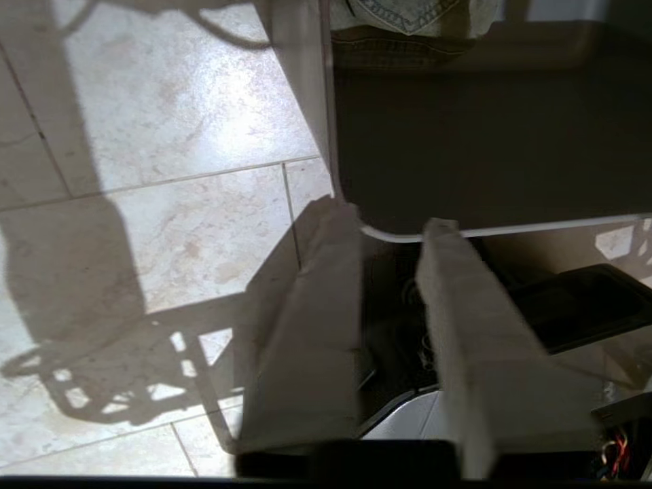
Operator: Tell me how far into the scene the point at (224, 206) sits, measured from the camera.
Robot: about 44.5cm
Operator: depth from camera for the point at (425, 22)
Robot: about 35.5cm
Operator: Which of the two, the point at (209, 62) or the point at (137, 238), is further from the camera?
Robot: the point at (137, 238)
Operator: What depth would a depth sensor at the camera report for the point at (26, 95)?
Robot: about 35.7cm
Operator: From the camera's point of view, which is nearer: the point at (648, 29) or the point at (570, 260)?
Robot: the point at (648, 29)
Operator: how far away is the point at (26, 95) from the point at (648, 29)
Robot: about 52.1cm
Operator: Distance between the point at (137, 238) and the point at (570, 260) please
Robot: about 54.3cm
